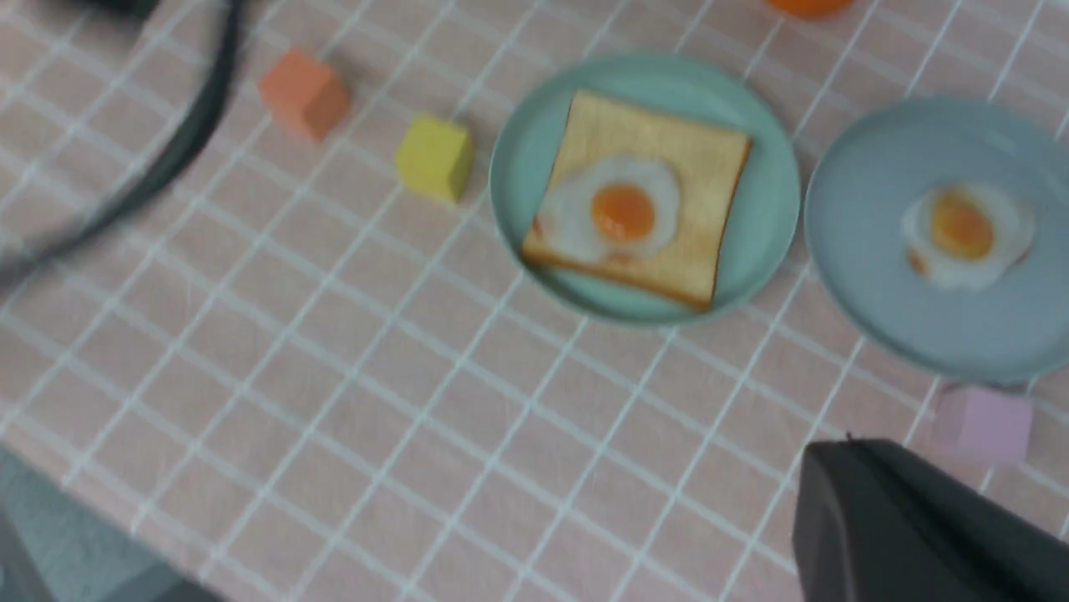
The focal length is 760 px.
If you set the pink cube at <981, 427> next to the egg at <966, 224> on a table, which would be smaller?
pink cube
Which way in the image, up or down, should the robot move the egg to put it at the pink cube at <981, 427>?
down
